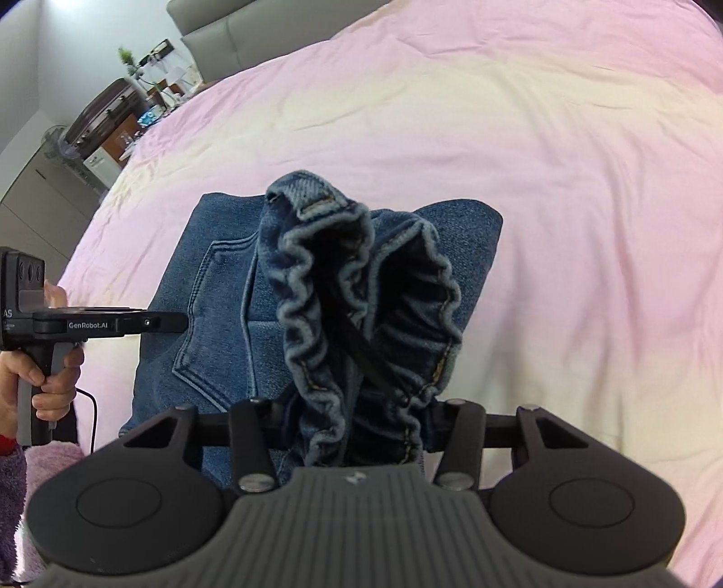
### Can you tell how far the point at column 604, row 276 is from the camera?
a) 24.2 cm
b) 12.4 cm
a)

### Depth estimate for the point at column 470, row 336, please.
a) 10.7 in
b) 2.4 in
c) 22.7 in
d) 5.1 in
a)

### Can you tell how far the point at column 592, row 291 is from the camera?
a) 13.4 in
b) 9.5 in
b)

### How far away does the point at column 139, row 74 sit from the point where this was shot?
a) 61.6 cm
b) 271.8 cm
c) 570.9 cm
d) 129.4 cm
d)

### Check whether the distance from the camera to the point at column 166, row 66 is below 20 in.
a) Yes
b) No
b)

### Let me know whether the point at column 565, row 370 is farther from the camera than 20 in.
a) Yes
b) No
b)

